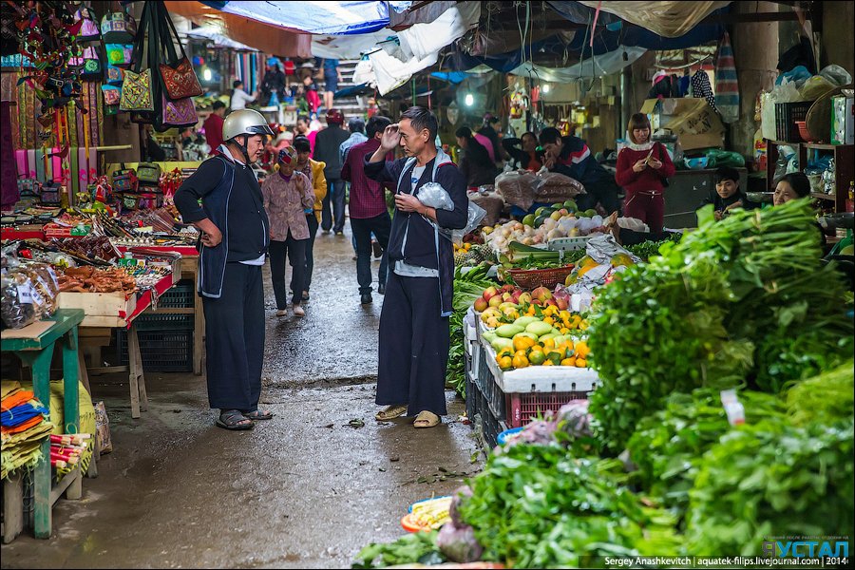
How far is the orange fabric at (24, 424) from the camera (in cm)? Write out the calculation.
Endpoints: (0, 432), (44, 419)
Real size ≈ 21.5 cm
Apparent size = √((44 - 0)² + (432 - 419)²) = 46 px
Focal length ≈ 960 px
Distance = focal length · real size / apparent size = 960 · 21.5 / 46 = 448.7 cm
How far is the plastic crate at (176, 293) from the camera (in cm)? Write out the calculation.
Endpoints: (159, 297), (194, 296)
Real size ≈ 29.7 cm
Apparent size = √((194 - 159)² + (297 - 296)²) = 35 px
Distance = focal length · real size / apparent size = 960 · 29.7 / 35 = 814.6 cm
